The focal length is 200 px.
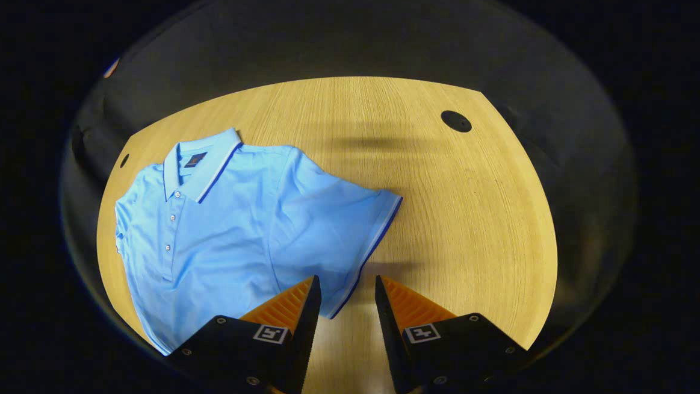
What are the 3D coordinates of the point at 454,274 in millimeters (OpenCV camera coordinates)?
(102, 85, 153)

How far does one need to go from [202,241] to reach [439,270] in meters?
0.246

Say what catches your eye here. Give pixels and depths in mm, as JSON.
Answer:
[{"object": "blue polo shirt", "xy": [223, 234], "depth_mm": 164}, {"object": "wooden desk", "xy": [470, 215], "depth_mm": 178}]

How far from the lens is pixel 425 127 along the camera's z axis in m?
0.232

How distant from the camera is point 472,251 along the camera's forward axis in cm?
16.2

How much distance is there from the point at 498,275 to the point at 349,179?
20.9cm

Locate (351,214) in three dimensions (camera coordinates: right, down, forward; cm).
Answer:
(0.2, 1.9, 18.3)

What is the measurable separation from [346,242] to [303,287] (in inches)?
2.52

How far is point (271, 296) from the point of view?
14.6 cm

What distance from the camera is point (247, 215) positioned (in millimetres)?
171

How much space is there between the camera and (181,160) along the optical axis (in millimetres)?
214

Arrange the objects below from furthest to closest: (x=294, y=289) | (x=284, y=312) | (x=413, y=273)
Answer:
(x=413, y=273), (x=294, y=289), (x=284, y=312)

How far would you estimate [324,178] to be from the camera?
199 millimetres

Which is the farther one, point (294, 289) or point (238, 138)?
point (238, 138)

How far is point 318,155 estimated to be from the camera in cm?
21.2

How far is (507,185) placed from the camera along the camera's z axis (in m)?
0.193

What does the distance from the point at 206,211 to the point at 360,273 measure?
183mm

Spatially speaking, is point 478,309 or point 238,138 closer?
point 478,309
